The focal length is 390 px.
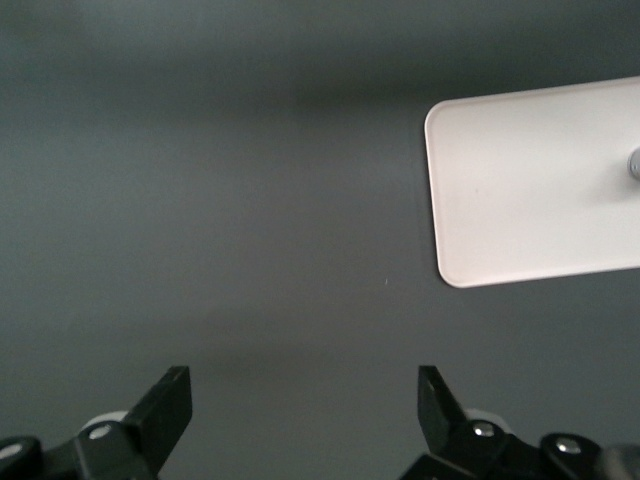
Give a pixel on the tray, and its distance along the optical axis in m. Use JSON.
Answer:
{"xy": [529, 200], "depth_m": 0.556}

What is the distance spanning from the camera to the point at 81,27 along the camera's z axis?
54.9 centimetres

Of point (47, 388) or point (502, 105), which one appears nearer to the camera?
point (502, 105)

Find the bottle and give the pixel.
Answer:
(634, 163)

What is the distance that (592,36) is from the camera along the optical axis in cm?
53.8

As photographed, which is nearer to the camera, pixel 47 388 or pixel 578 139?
pixel 578 139

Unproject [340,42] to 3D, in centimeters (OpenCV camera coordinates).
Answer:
(2.3, -28.2, 54.5)

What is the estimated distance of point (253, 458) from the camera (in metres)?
0.595

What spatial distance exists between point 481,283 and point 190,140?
47.5 centimetres

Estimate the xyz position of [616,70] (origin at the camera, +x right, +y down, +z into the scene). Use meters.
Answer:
(0.414, -0.241, 0.541)

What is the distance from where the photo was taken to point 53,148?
0.562 meters

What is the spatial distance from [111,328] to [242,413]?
0.238 metres

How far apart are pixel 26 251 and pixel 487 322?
70.0 centimetres

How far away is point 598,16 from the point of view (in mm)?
536

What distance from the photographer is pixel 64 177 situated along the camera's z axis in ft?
1.854

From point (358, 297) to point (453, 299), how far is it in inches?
5.54

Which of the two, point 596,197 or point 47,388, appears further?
point 47,388

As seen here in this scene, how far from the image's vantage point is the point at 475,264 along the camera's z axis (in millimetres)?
565

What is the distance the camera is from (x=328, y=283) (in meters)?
0.571
